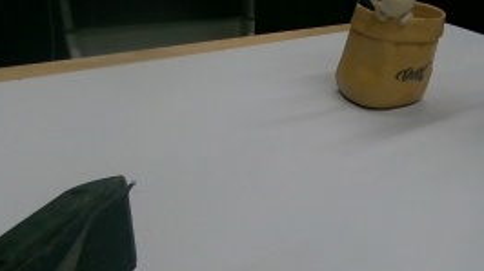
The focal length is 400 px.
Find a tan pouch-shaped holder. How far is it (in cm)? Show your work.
Location: (384, 64)
Edge pixels: (346, 42), (432, 65)
Span in pixels = sqrt((432 - 346)**2 + (65 - 42)**2) = 89 px
Actual span ~ 7.6 cm
Depth = focal length * actual span / span in pixels = 400 * 7.6 / 89 = 34.2 cm
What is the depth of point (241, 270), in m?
0.187
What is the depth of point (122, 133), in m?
0.284
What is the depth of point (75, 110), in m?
0.308
